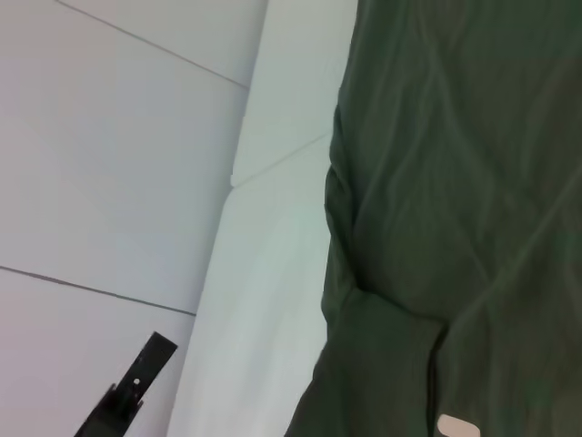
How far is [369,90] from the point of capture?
21.09 inches

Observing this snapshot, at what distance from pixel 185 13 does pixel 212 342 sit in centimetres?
53.9

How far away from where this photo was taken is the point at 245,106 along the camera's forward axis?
945 mm

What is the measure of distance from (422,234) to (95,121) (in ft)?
1.927

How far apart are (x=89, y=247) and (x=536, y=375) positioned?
652mm

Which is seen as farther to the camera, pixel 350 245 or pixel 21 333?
pixel 21 333

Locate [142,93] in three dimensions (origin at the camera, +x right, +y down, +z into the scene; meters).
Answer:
(-0.238, -0.199, 0.858)

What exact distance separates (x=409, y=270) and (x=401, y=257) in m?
0.016

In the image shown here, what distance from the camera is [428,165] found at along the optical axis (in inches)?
16.60

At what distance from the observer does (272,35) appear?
34.95 inches

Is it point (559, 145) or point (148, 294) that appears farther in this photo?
point (148, 294)

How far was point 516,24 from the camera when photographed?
1.264 feet

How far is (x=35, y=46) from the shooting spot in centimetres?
78.6

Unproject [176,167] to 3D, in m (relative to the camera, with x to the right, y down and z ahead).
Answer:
(-0.188, -0.086, 0.868)

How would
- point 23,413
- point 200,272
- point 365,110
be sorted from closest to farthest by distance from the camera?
point 365,110, point 23,413, point 200,272

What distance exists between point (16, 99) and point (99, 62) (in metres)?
0.132

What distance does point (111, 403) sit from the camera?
1.079 feet

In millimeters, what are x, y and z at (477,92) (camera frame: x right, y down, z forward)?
(130, -93, 399)

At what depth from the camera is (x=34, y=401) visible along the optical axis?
0.725 meters

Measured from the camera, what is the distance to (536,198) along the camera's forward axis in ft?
1.056

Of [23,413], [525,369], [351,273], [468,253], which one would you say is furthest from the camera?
[23,413]

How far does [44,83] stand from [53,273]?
0.269m

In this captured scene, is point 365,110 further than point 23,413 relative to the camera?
No
